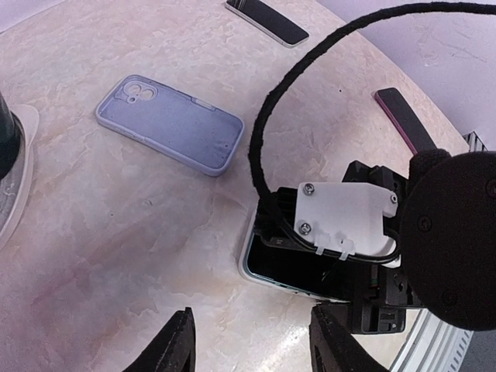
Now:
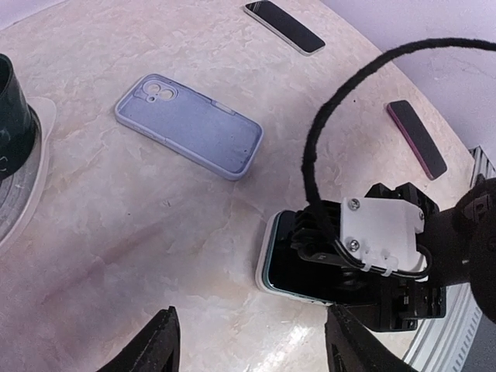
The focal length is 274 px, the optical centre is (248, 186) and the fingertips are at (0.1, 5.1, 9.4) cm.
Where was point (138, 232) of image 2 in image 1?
[121, 232]
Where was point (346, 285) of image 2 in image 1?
[328, 276]
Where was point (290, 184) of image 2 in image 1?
[273, 178]
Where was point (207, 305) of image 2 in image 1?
[191, 303]
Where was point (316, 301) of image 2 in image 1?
[300, 293]
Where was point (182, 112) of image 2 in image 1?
[162, 111]
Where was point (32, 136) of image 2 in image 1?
[17, 143]
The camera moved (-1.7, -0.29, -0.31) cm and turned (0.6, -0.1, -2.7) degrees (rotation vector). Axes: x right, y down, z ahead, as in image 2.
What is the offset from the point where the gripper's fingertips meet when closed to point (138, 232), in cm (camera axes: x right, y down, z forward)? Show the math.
Match in image 1: (121, 232)
Lens distortion: too large to triangulate
Depth by eye: about 22.0 cm
Right of the camera: about -9.5 cm
Down from the camera: about 4.0 cm
From the fingertips = (right, down, depth) - fingertips = (-9.5, 4.0, 22.0) - (0.1, 5.1, 9.4) = (-9.6, -1.1, 12.6) cm
Between the fingers? no
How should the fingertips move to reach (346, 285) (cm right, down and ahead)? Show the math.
Match in image 1: (328, 276)
Lens distortion: too large to triangulate
Depth by eye: about 19.9 cm
Right of the camera: about 7.8 cm
Down from the camera: about 7.9 cm
From the fingertips = (right, down, depth) - fingertips = (7.8, 7.9, 19.9) - (0.1, 5.1, 9.4) = (7.7, 2.8, 10.5) cm
Between the fingers? no
